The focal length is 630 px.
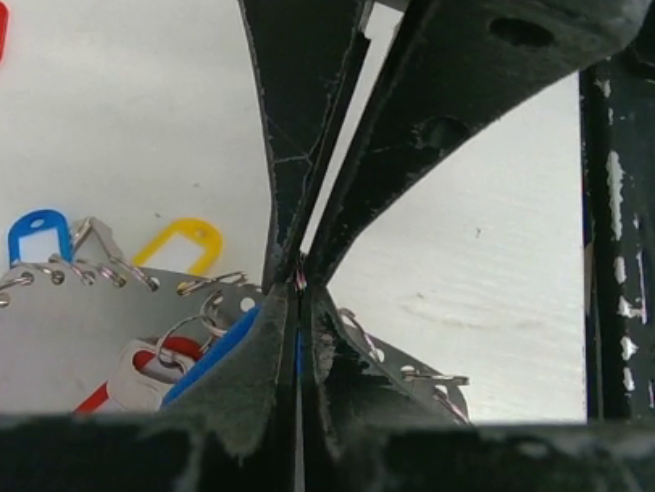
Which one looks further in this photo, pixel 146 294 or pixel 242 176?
pixel 242 176

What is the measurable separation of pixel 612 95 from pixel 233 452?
0.311 m

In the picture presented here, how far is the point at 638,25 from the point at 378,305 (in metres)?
0.181

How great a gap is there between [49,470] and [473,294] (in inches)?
8.88

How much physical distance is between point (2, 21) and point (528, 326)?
27.0cm

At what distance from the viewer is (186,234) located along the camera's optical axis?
0.803 ft

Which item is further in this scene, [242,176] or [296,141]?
[242,176]

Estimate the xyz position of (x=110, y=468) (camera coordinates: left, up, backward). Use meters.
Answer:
(0.011, -0.011, -0.032)

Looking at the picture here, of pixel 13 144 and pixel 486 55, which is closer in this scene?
pixel 486 55

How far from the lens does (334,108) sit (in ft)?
0.350

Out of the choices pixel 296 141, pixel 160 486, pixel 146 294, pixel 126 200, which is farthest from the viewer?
pixel 126 200

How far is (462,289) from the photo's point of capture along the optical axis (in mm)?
247

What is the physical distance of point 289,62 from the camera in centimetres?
10.0

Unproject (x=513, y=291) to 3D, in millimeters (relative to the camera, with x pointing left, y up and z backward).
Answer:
(-73, -17, -249)

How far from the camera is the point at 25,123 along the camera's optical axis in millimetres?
262

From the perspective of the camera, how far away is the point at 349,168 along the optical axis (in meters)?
0.118

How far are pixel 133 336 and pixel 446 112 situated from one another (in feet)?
0.375

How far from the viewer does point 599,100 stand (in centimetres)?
30.4

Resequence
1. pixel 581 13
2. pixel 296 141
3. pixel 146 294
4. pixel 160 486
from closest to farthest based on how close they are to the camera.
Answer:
pixel 160 486 → pixel 581 13 → pixel 296 141 → pixel 146 294

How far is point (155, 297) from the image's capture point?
0.577ft

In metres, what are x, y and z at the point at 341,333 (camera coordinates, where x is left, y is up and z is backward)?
(-0.002, -0.015, -0.110)

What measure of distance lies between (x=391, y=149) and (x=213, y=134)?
0.173m

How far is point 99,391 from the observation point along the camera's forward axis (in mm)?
170
